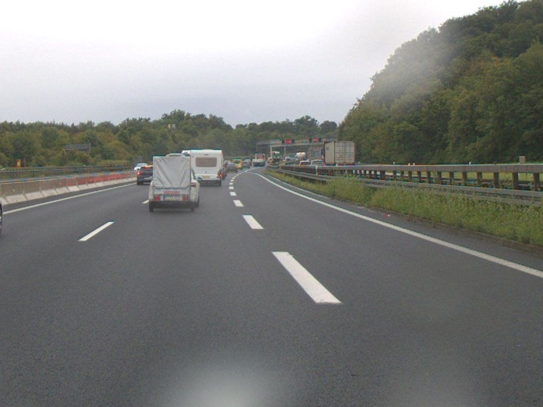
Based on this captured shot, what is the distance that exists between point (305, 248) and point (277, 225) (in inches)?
249

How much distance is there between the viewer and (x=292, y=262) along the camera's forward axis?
14325mm

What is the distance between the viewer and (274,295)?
10.6 meters

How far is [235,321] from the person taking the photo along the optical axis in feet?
28.9

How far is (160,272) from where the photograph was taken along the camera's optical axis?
1280 centimetres

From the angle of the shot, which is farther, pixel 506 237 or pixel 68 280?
pixel 506 237

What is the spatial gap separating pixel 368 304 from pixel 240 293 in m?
1.67

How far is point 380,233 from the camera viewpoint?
20.3m

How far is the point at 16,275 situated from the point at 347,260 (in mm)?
5510

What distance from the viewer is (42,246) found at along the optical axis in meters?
16.6

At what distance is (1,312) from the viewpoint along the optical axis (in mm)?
9168

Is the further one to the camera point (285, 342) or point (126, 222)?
point (126, 222)

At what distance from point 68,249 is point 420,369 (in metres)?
10.4

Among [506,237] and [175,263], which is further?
[506,237]

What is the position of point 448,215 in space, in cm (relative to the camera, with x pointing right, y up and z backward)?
(459, -29, -2327)

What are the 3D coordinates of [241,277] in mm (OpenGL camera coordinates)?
(-431, -991, -12302)

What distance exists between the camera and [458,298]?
1067 centimetres

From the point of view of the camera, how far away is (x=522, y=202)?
65.4 feet

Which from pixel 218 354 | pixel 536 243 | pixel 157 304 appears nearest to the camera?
pixel 218 354

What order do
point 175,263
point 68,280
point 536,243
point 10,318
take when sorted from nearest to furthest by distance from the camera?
1. point 10,318
2. point 68,280
3. point 175,263
4. point 536,243

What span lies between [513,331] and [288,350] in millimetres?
2381

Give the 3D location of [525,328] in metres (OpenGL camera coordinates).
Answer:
(2.43, -1.14, -8.63)

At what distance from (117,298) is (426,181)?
54.5 ft
